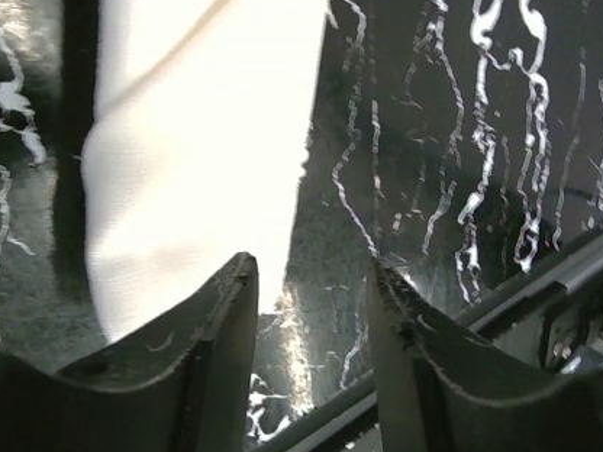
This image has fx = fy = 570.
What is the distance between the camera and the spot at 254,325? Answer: approximately 14.4 cm
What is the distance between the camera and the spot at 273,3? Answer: approximately 17.0 cm
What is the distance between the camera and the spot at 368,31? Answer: approximately 23.7 cm
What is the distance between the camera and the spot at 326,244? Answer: approximately 26.9 cm
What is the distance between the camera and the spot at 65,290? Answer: approximately 20.1 cm
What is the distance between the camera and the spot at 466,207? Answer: approximately 32.6 cm
